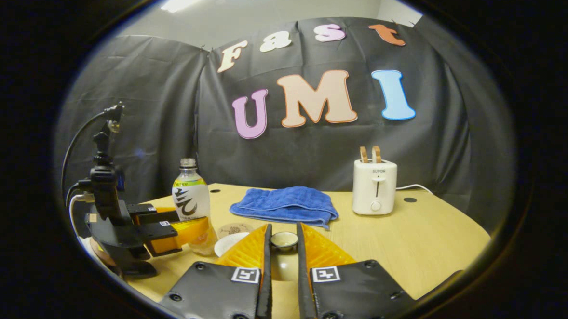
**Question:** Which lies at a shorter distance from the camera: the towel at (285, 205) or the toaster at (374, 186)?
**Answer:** The toaster.

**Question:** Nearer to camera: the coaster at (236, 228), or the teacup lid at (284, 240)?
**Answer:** The teacup lid.

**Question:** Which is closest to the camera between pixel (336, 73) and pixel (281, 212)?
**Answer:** Pixel (281, 212).

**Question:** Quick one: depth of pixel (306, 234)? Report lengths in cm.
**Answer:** 11.7 centimeters.

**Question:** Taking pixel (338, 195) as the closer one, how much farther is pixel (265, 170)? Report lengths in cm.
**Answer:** 26.4 centimeters.

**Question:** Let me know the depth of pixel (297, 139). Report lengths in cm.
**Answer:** 77.0 centimeters.

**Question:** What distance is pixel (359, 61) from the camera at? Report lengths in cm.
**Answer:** 56.4 centimeters.

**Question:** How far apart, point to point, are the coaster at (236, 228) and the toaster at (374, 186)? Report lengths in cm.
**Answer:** 39.0 centimeters.

